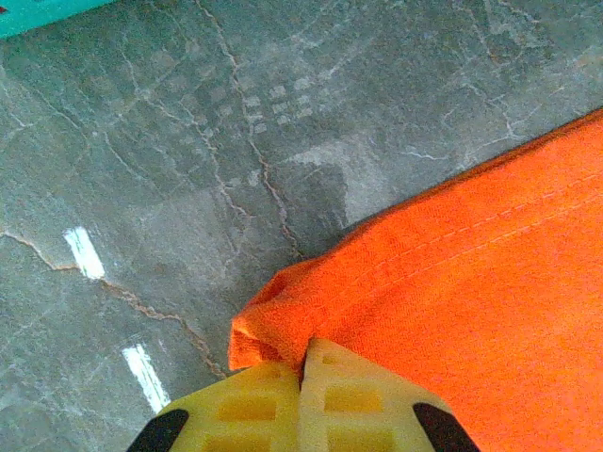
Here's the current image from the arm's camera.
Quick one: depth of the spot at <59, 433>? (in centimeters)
Roughly 9.4 centimeters.
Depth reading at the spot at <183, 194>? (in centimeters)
Roughly 9.2 centimeters.
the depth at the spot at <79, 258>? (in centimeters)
Roughly 9.2 centimeters.
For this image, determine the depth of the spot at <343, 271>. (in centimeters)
Roughly 9.1 centimeters.
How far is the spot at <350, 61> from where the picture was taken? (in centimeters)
Roughly 9.2 centimeters.
